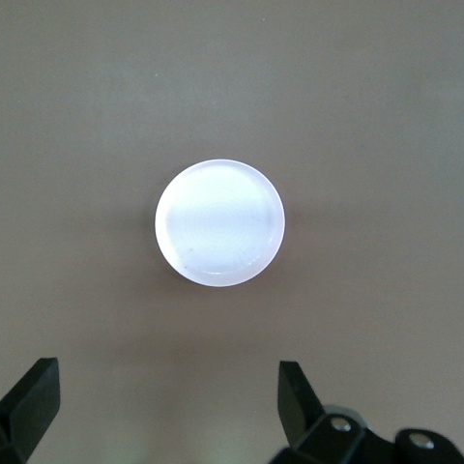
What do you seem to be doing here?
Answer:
Possibly approaching the round white object
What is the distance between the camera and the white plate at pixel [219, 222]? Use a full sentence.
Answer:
The camera is separated from the white plate at pixel [219, 222] by 21.5 inches.
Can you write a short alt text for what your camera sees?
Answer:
A round white disc-like object sits on a plain grey-brown surface, with black gripper parts at the bottom edge.
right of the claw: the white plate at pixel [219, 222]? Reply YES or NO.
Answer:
YES
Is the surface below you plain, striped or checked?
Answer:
Plain
